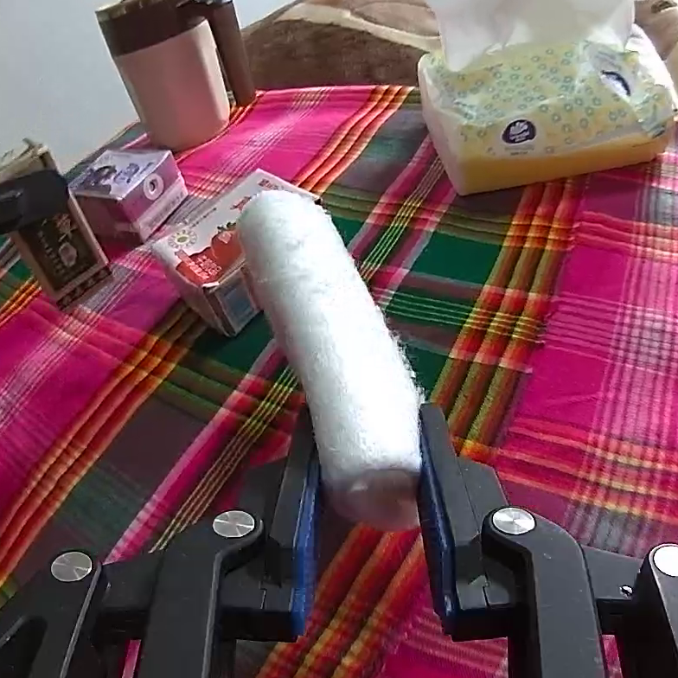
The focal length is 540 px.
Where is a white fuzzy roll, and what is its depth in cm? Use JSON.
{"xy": [332, 340], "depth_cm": 11.2}
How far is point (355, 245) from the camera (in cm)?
26.8
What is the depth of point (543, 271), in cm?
22.7
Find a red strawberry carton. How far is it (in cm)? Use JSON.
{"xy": [211, 271], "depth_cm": 22.5}
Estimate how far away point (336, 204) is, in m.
0.297
